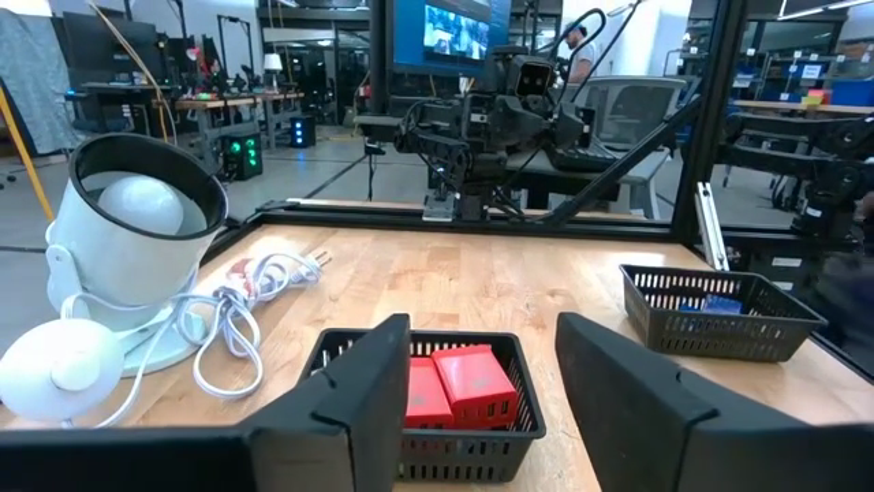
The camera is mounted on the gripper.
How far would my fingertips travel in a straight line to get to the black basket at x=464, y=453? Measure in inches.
7.6
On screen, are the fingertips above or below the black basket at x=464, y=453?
above
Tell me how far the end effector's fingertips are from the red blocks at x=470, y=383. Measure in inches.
7.7
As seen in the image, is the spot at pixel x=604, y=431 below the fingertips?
yes
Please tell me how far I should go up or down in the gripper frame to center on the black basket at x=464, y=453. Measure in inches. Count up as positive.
-6.0
